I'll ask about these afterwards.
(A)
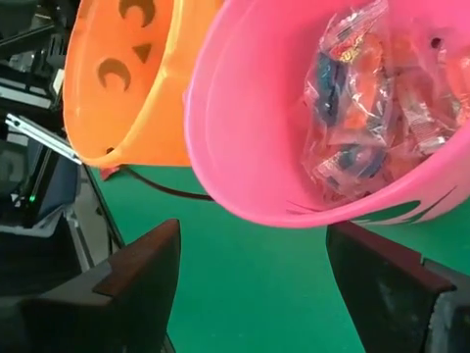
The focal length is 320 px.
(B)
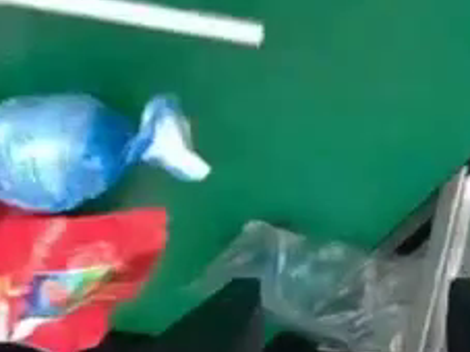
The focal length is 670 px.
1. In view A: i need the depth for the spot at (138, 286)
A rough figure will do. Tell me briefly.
Looks like 7 cm.
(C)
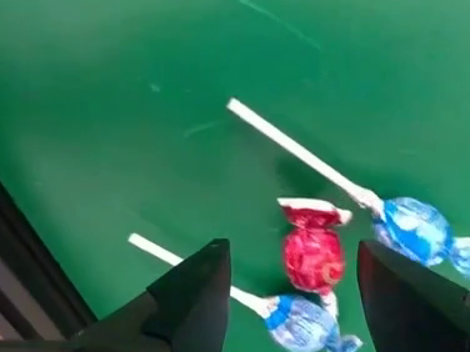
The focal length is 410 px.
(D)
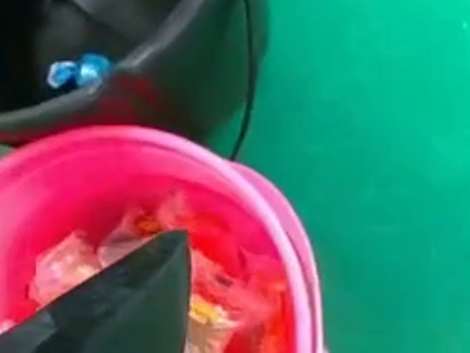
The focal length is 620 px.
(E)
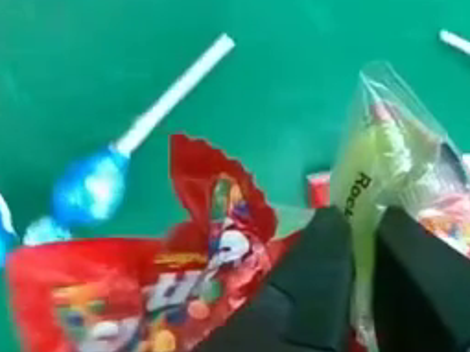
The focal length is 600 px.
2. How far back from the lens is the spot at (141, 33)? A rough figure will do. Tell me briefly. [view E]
Its depth is about 20 cm.
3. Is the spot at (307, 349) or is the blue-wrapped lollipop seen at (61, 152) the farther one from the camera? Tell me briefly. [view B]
The spot at (307, 349), it's more distant.
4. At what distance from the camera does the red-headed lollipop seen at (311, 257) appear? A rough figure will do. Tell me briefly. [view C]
It's 12 cm away.
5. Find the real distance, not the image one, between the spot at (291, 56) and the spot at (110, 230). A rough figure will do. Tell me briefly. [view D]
Approximately 15 cm.
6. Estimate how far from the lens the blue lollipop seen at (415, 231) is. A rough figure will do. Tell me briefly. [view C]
The depth is 11 cm.
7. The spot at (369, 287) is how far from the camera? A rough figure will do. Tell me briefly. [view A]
Its depth is about 8 cm.
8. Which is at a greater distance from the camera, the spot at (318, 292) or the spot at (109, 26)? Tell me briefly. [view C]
It's the spot at (318, 292).
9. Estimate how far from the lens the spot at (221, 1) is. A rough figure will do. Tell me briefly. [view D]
I'd say 21 cm.
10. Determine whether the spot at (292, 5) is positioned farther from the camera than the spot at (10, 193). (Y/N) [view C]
N
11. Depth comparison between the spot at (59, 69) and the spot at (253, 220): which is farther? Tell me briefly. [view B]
The spot at (253, 220) is the farther one.
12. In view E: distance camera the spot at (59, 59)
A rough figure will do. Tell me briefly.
Estimated at 20 cm.
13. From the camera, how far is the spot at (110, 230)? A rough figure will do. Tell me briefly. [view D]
26 cm.
